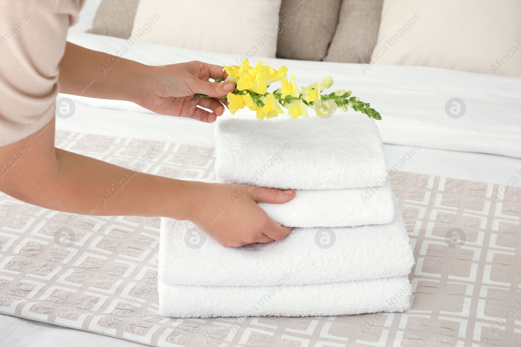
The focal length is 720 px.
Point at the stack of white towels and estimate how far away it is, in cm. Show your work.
Location: (321, 236)
Endpoints: (160, 296), (387, 182)
Apparent size = sqrt((387 - 160)^2 + (296 - 182)^2) = 254 px
True size ≈ 35.8 cm
Distance from the camera = focal length * true size / apparent size = 720 * 35.8 / 254 = 101.5 cm
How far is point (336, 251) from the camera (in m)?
1.01
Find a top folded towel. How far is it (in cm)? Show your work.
Location: (301, 152)
Endpoints: (217, 151), (384, 154)
Apparent size = sqrt((384 - 217)^2 + (154 - 151)^2) = 167 px
True size ≈ 23.5 cm
Distance from the camera = focal length * true size / apparent size = 720 * 23.5 / 167 = 101.3 cm
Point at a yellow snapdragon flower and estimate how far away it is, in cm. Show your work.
Location: (285, 93)
Endpoints: (196, 93), (379, 114)
Apparent size = sqrt((379 - 196)^2 + (114 - 93)^2) = 184 px
True size ≈ 25.9 cm
Distance from the camera = focal length * true size / apparent size = 720 * 25.9 / 184 = 101.3 cm
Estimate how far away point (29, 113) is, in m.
0.82
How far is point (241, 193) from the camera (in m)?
1.00
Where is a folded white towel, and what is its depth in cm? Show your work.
Location: (285, 255)
Endpoints: (158, 261), (410, 253)
Apparent size = sqrt((410 - 158)^2 + (261 - 253)^2) = 252 px
True size ≈ 35.3 cm
Distance from the camera = focal length * true size / apparent size = 720 * 35.3 / 252 = 100.9 cm
